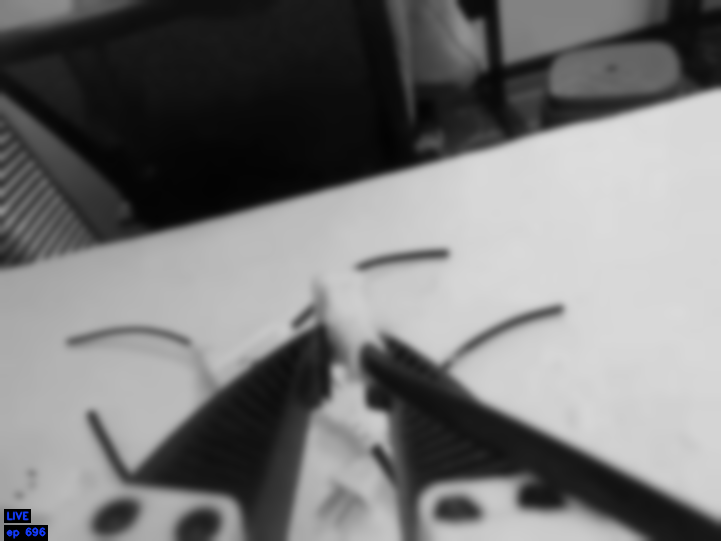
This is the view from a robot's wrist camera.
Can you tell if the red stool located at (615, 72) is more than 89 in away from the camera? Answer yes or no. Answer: no
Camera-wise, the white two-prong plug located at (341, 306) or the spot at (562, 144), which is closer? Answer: Pretty sure it's the white two-prong plug located at (341, 306).
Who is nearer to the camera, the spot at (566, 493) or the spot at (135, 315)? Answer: Looks like the spot at (566, 493).
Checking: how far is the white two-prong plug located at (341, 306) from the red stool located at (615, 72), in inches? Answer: The distance is about 48.6 in.
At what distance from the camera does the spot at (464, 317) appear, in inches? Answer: Its depth is about 12.3 in.
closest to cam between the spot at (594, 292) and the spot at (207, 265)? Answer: I'd say the spot at (594, 292).
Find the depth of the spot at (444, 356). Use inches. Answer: Roughly 11.6 in from the viewpoint.
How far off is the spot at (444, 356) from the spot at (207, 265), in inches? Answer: About 8.8 in apart.
